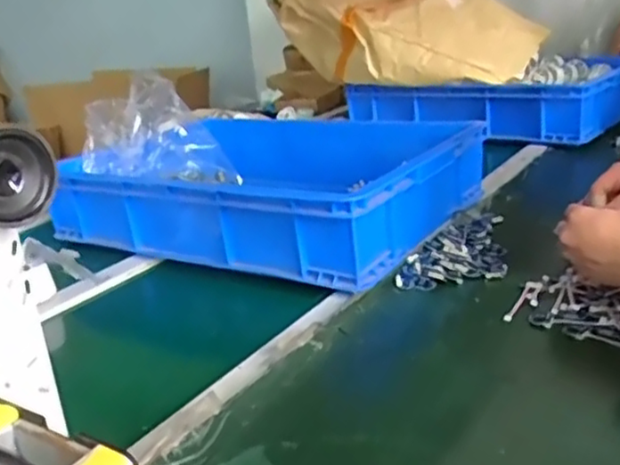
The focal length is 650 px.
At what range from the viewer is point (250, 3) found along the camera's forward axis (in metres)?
2.581

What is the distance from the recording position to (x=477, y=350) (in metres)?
0.641

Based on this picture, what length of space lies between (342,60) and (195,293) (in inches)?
32.95

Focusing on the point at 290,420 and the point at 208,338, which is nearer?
the point at 290,420

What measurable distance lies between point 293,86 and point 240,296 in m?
1.316

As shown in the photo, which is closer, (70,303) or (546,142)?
(70,303)

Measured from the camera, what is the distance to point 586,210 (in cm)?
66.7

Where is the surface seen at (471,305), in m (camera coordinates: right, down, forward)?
(0.176, 0.079, 0.705)

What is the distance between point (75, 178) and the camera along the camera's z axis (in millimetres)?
974

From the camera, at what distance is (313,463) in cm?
48.8

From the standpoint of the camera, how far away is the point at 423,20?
1.479 metres

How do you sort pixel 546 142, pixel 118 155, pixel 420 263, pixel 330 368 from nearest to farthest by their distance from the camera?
pixel 330 368
pixel 420 263
pixel 118 155
pixel 546 142

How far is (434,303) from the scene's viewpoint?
0.713 m

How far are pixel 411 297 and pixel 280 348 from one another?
0.178 meters

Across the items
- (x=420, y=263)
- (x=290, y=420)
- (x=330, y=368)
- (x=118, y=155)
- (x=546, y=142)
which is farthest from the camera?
(x=546, y=142)

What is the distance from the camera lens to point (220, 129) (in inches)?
47.98

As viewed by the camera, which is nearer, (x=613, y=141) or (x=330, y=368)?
(x=330, y=368)

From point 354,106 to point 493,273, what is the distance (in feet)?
2.945

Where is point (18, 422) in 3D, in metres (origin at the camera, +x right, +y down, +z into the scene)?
(-0.149, 0.097, 0.331)

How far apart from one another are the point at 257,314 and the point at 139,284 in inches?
7.46

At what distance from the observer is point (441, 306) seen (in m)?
0.701

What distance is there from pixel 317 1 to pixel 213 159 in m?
0.557

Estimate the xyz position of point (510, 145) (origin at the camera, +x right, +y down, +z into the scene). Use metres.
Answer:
(0.408, -0.176, 1.313)
